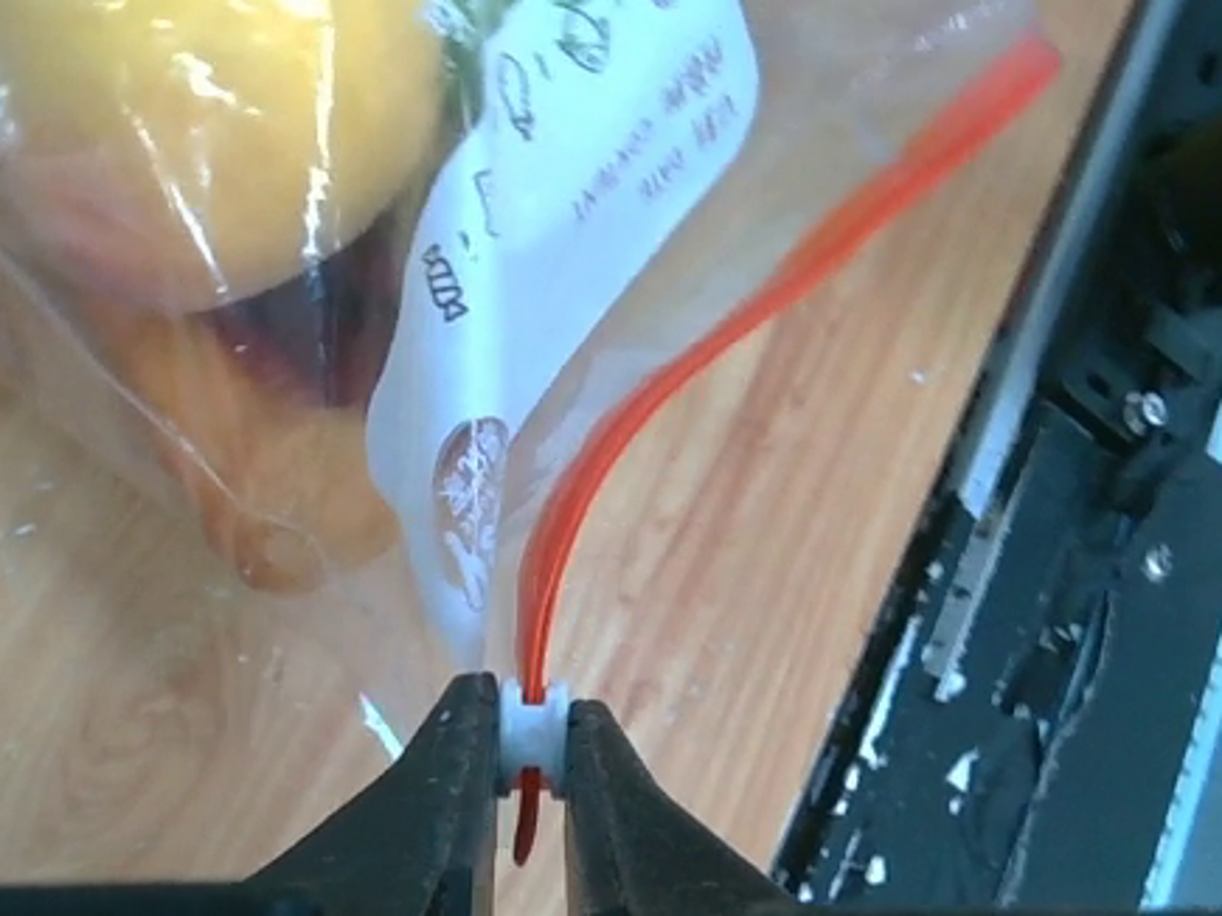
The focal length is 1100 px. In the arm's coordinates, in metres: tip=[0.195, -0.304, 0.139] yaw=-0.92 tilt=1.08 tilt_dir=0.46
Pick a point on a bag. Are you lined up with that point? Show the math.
Bag: pixel (355, 203)
Going straight down, the gripper lands at: (531, 713)
Gap right in the picture ≈ -0.023 m
Gap up in the picture ≈ 0.088 m
Picture right, in the arm's axes = (cos(yaw), sin(yaw)) = (cos(-0.92), sin(-0.92)) = (0.606, -0.796)
Picture up, in the arm's axes = (-sin(yaw), cos(yaw)) = (0.796, 0.606)
Move = gap right × picture right + gap up × picture up = -0.023 × (0.606, -0.796) + 0.088 × (0.796, 0.606) = (0.056, 0.072) m
Target = tip + move = (0.195, -0.304) + (0.056, 0.072) = (0.251, -0.232) m
Length of the move = √(0.056² + 0.072²) = 0.091 m
Lined up (within 0.02 m)? 0.091 ≥ 0.02, so no
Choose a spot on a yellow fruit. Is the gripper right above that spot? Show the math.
Yellow fruit: pixel (198, 74)
Going straight down, the gripper lands at: (531, 713)
Gap right in the picture ≈ -0.050 m
Gap up in the picture ≈ 0.100 m
Picture right, in the arm's axes = (cos(yaw), sin(yaw)) = (cos(-0.92), sin(-0.92)) = (0.606, -0.796)
Picture up, in the arm's axes = (-sin(yaw), cos(yaw)) = (0.796, 0.606)
Move = gap right × picture right + gap up × picture up = -0.050 × (0.606, -0.796) + 0.100 × (0.796, 0.606) = (0.049, 0.100) m
Target = tip + move = (0.195, -0.304) + (0.049, 0.100) = (0.244, -0.204) m
Length of the move = √(0.049² + 0.100²) = 0.111 m
Lined up (within 0.02 m)? 0.111 ≥ 0.02, so no
